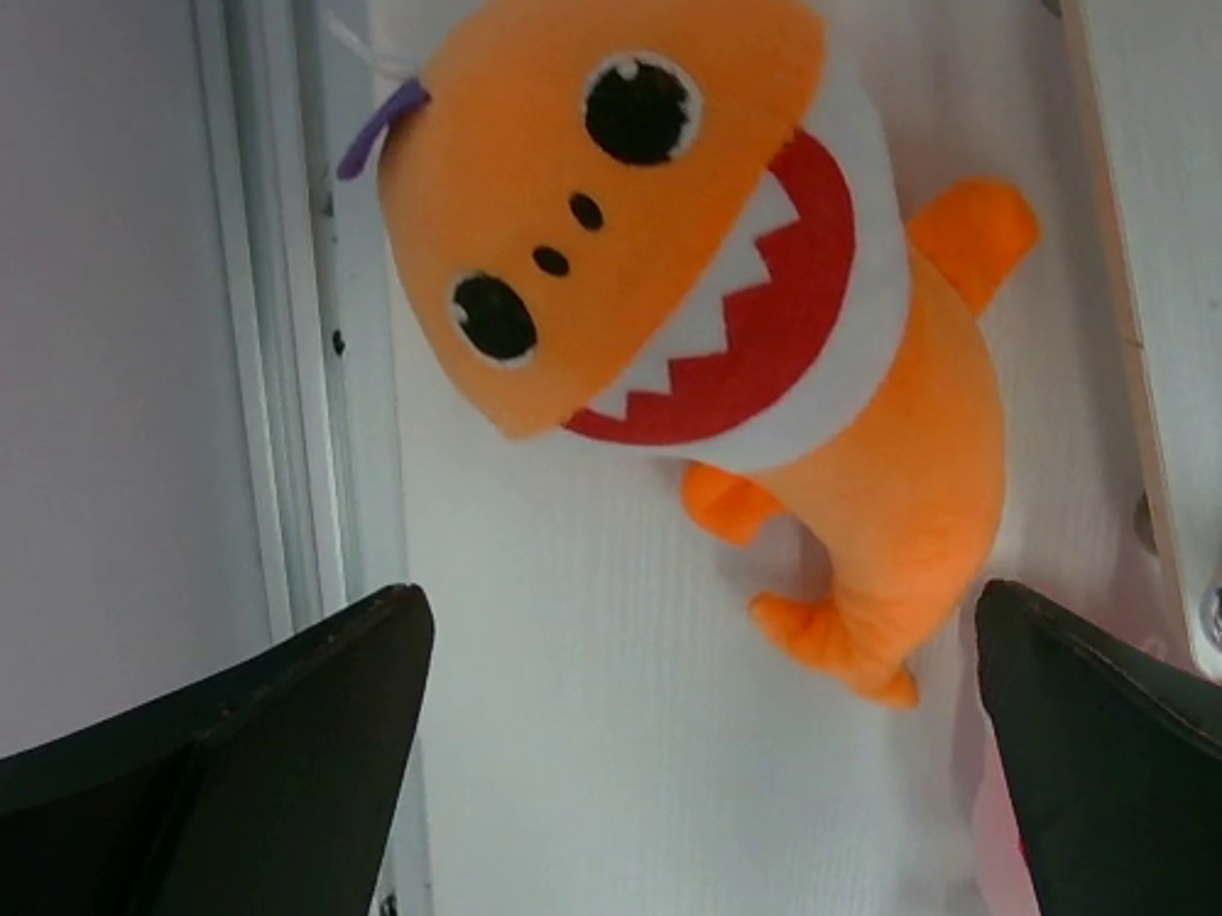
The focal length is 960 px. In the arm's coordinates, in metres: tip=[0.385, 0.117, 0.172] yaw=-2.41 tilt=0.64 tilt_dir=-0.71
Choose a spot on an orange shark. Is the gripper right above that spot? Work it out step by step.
Orange shark: at (657, 253)
Where the gripper would land: (739, 478)
Gap right in the picture: about -0.014 m
Gap up in the picture: about 0.054 m
Picture right, in the arm's axes = (cos(yaw), sin(yaw)) = (cos(-2.41), sin(-2.41)) = (-0.744, -0.668)
Picture up, in the arm's axes = (-sin(yaw), cos(yaw)) = (0.668, -0.744)
Move = gap right * picture right + gap up * picture up = -0.014 * (-0.744, -0.668) + 0.054 * (0.668, -0.744) = (0.046, -0.031) m
New position = tip + move = (0.385, 0.117) + (0.046, -0.031) = (0.431, 0.086) m
Distance to move = sqrt(0.046^2 + (-0.031)^2) = 0.055 m
Lined up (within 0.02 m)? 0.055 >= 0.02, so no
